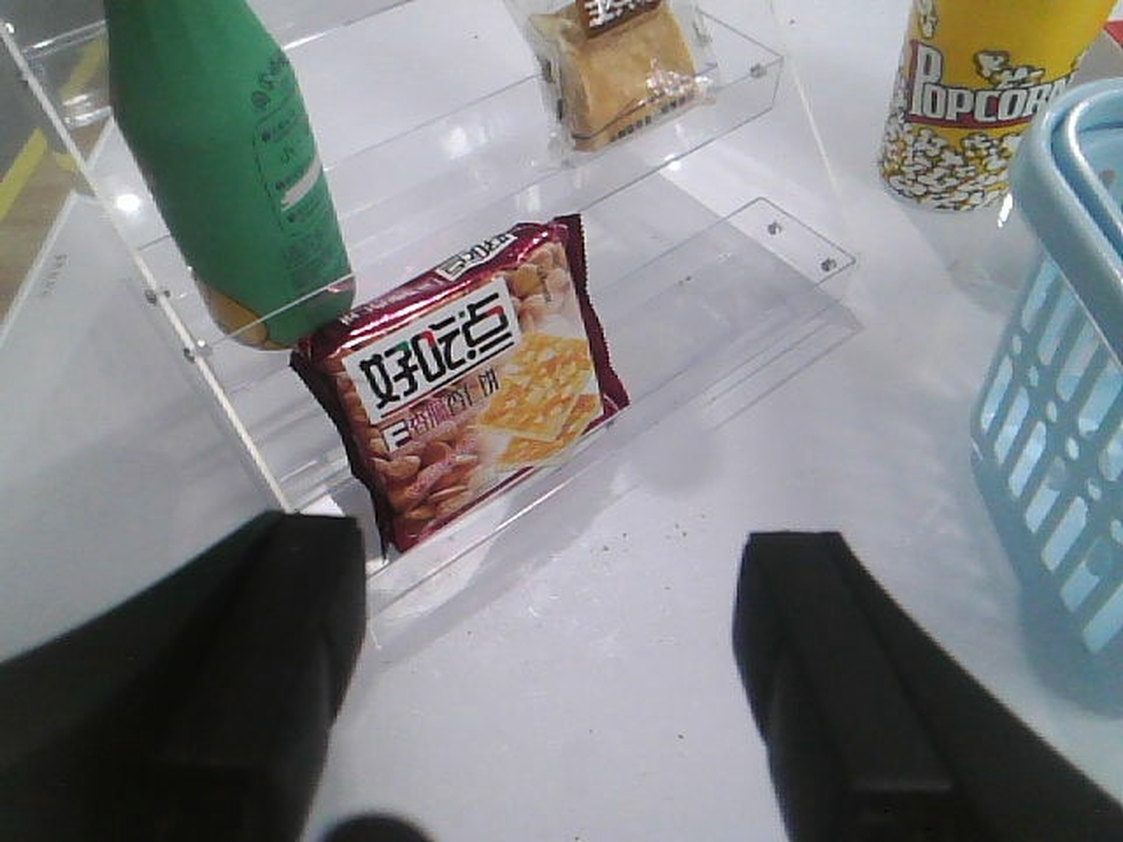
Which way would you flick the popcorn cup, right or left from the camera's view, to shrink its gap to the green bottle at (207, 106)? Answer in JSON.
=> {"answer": "left"}
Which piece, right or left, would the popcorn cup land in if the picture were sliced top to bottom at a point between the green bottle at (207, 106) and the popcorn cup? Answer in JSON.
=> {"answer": "right"}
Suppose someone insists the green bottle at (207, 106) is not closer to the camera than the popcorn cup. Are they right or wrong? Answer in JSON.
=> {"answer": "wrong"}
